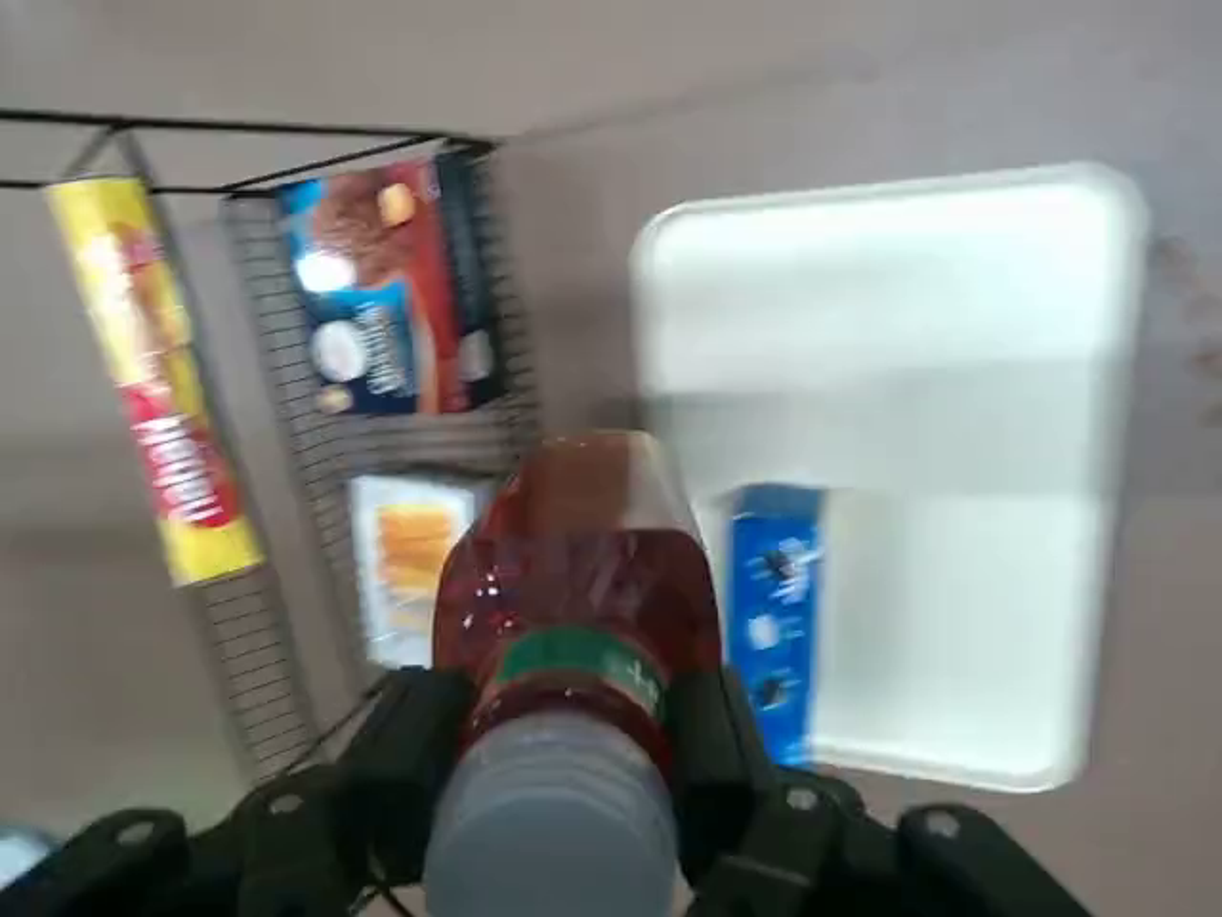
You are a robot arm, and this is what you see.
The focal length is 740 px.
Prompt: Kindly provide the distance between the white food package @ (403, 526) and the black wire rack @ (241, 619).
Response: Somewhere around 26.0 cm.

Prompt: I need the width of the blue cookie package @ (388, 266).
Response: Somewhere near 12.4 cm.

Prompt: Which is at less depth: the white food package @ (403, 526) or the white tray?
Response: It's the white tray.

